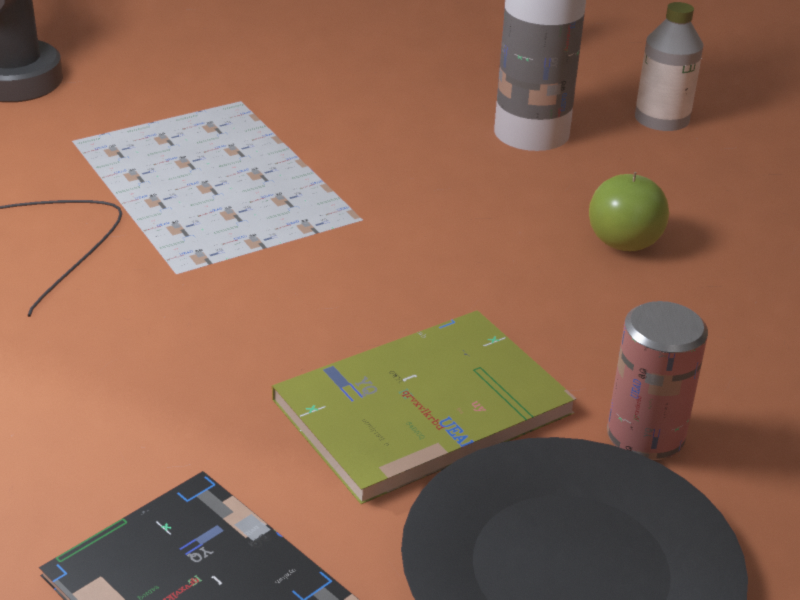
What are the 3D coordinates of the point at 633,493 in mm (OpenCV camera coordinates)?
(187, 155, 1065)

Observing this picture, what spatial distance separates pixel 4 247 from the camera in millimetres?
1332

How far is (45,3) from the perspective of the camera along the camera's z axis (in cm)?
180.6

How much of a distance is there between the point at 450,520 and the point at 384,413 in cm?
12.8

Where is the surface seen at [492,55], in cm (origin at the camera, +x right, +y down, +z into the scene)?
(12.0, -31.6, 172.3)

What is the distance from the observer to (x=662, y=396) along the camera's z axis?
106.5 cm

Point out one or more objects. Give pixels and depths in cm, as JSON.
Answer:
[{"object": "book", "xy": [420, 404], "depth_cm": 113.3}]

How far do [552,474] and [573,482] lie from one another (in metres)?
0.018

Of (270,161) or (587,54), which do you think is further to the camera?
(587,54)

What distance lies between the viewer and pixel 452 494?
41.42 inches

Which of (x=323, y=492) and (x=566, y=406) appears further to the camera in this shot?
(x=566, y=406)

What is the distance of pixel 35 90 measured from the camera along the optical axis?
5.168 feet

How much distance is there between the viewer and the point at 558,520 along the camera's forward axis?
1.046 metres

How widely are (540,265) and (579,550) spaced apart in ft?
1.280

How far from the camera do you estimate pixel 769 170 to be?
150.8 cm

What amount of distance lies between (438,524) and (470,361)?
19.9 cm

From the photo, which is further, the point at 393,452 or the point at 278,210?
the point at 278,210

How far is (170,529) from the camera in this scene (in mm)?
1017
